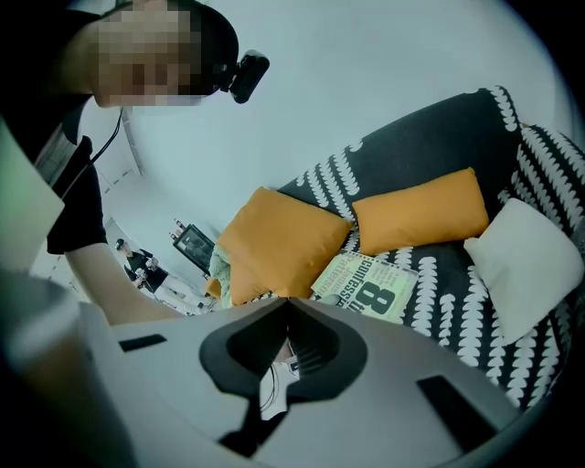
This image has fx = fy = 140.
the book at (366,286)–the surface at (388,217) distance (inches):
7.5
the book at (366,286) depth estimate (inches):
12.0
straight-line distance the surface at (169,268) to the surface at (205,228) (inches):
43.6
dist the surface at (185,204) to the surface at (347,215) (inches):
90.7
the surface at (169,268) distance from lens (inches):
82.0
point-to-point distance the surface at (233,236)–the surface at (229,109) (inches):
23.4
